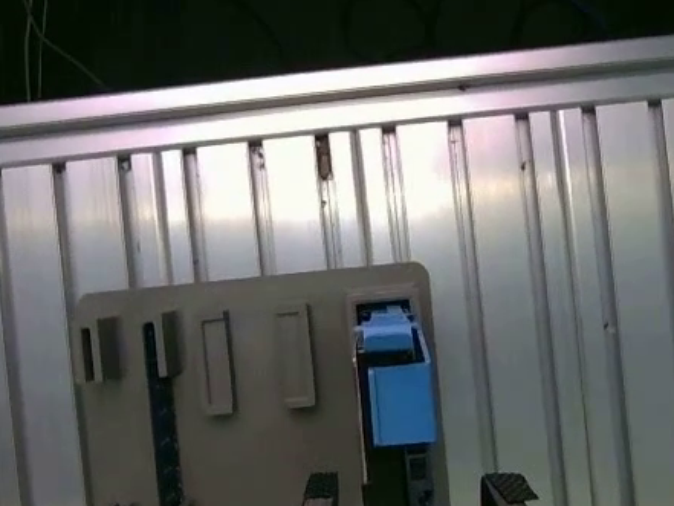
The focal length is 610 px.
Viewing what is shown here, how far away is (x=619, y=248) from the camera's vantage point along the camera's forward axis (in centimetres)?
35.0

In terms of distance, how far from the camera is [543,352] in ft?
1.156

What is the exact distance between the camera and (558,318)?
35.2 cm

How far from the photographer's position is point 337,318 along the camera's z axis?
34.9cm

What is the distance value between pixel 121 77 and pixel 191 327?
40.33 inches

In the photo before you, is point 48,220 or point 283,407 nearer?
point 283,407

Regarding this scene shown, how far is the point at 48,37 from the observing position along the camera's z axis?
125.4 centimetres

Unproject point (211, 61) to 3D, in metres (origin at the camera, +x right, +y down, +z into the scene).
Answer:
(-0.246, -0.377, 1.219)

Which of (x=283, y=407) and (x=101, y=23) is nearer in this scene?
(x=283, y=407)

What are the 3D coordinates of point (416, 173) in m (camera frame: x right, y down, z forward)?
(0.048, -0.047, 0.359)

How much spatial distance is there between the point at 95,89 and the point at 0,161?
0.947m

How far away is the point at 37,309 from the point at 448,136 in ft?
0.878

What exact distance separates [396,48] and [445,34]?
0.100m

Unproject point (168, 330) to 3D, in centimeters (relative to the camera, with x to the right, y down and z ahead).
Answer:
(-9.3, 4.4, 34.3)

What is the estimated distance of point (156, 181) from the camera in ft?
1.219

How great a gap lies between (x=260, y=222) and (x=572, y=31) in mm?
1036

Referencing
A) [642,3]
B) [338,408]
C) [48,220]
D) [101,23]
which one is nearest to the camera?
[338,408]

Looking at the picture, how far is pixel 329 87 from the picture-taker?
0.363 meters

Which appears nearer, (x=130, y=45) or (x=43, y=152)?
(x=43, y=152)

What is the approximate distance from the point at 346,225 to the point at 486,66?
12.6 cm

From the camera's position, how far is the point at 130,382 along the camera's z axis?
1.177ft

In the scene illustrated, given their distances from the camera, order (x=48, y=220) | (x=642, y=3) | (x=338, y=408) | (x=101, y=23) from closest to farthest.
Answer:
(x=338, y=408) → (x=48, y=220) → (x=642, y=3) → (x=101, y=23)

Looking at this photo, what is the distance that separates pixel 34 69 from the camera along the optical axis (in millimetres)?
1254
